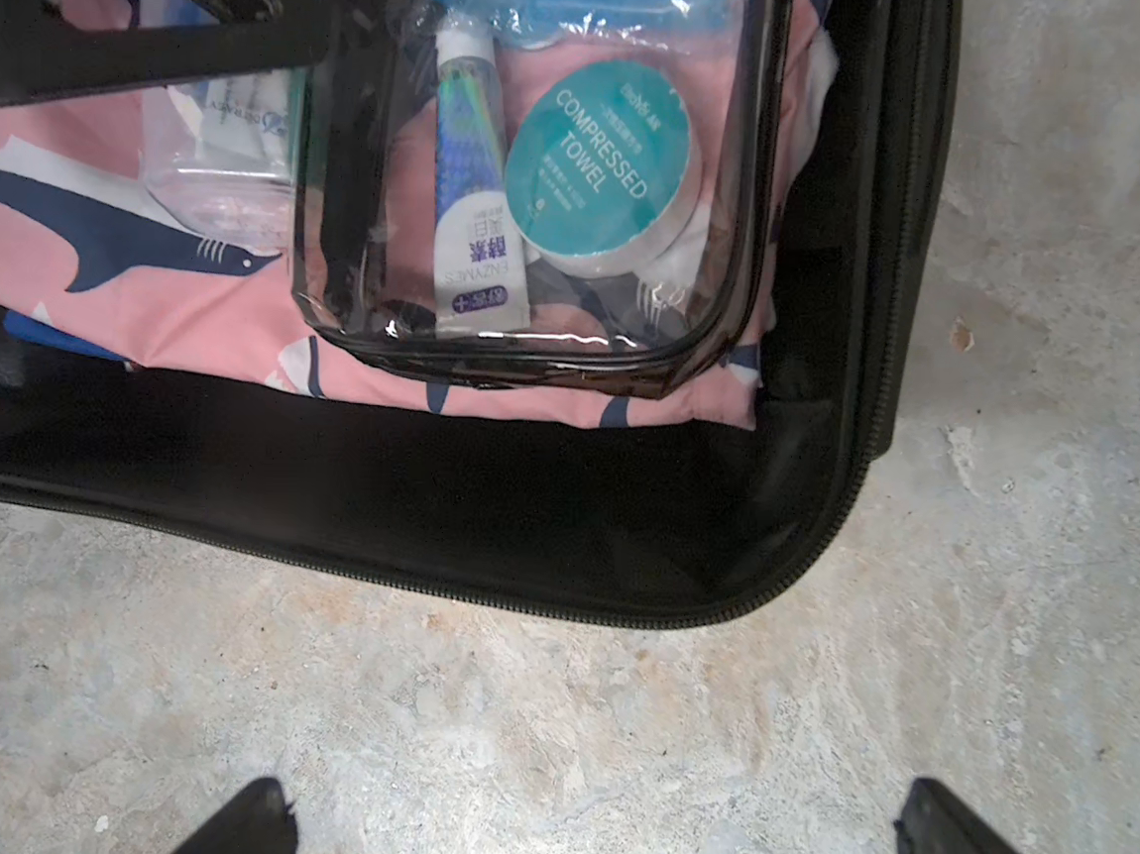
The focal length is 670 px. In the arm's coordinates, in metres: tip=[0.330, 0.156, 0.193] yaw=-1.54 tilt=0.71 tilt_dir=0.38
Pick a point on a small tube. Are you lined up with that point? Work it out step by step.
Small tube: at (478, 240)
Spot straight below the gripper: (704, 660)
Error right in the picture ≈ -0.061 m
Error up in the picture ≈ 0.136 m
Picture right, in the arm's axes = (cos(yaw), sin(yaw)) = (cos(-1.54), sin(-1.54)) = (0.031, -1.000)
Picture up, in the arm's axes = (-sin(yaw), cos(yaw)) = (1.000, 0.031)
Move = error right × picture right + error up × picture up = -0.061 × (0.031, -1.000) + 0.136 × (1.000, 0.031) = (0.134, 0.065) m
Goal = tip + move = (0.330, 0.156) + (0.134, 0.065) = (0.464, 0.221) m
Distance to move = √(0.134² + 0.065²) = 0.149 m
Lined up (within 0.02 m)? 0.149 ≥ 0.02, so no
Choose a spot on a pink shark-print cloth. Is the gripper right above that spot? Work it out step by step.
Pink shark-print cloth: at (49, 232)
Spot straight below the gripper: (704, 660)
Error right in the picture ≈ -0.220 m
Error up in the picture ≈ 0.150 m
Picture right, in the arm's axes = (cos(yaw), sin(yaw)) = (cos(-1.54), sin(-1.54)) = (0.031, -1.000)
Picture up, in the arm's axes = (-sin(yaw), cos(yaw)) = (1.000, 0.031)
Move = error right × picture right + error up × picture up = -0.220 × (0.031, -1.000) + 0.150 × (1.000, 0.031) = (0.143, 0.225) m
Goal = tip + move = (0.330, 0.156) + (0.143, 0.225) = (0.473, 0.381) m
Distance to move = √(0.143² + 0.225²) = 0.267 m
Lined up (within 0.02 m)? 0.267 ≥ 0.02, so no
